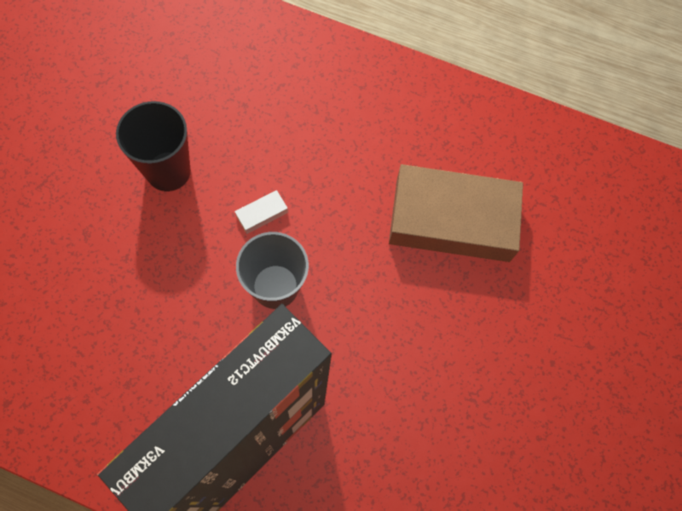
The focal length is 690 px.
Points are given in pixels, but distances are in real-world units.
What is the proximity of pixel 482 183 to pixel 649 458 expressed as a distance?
1.291 feet

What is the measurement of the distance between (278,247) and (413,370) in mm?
227

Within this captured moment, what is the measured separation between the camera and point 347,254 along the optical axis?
2.986 feet

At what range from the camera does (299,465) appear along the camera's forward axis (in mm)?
818

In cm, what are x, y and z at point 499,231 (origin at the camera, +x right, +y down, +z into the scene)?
(20.1, -3.1, 88.1)

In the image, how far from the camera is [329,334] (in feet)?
2.86

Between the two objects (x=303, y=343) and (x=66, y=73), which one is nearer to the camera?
(x=303, y=343)

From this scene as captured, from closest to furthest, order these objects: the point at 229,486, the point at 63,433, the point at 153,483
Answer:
the point at 153,483 < the point at 229,486 < the point at 63,433

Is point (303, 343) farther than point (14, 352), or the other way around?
point (14, 352)

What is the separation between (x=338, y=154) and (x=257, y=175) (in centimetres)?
11.7

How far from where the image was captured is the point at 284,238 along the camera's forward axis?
83.1cm

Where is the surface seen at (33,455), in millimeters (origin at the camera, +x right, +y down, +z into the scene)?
(-359, 233, 809)

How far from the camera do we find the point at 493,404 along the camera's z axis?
2.794 ft

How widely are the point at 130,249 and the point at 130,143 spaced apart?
0.14 meters

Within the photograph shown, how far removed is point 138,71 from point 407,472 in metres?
0.66

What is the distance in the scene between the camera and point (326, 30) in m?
1.03

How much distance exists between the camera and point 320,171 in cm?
94.9

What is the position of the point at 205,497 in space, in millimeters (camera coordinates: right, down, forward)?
(-120, 214, 613)

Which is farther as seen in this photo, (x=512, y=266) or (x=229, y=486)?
(x=512, y=266)

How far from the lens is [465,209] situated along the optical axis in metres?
0.89

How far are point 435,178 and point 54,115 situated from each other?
0.53 meters

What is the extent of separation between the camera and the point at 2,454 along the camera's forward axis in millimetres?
808

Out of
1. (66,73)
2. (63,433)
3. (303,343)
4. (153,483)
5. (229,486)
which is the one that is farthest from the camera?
(66,73)
